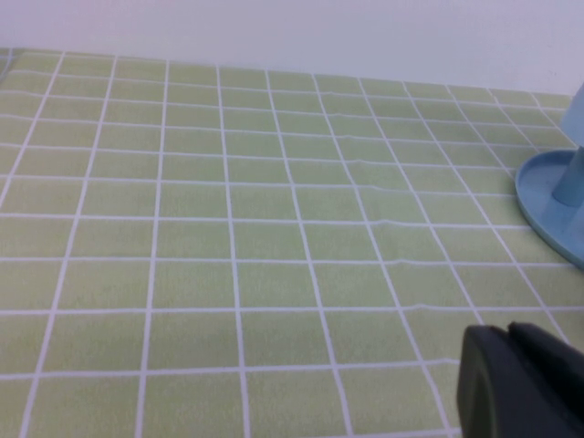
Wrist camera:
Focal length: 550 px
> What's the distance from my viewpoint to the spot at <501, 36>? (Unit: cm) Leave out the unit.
63.7
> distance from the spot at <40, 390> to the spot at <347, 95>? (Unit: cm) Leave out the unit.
42.5
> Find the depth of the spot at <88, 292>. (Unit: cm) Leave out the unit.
32.9
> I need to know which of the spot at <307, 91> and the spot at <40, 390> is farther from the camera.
spot at <307, 91>
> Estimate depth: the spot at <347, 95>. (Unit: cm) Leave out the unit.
59.1
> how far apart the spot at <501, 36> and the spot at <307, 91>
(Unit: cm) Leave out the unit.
23.9
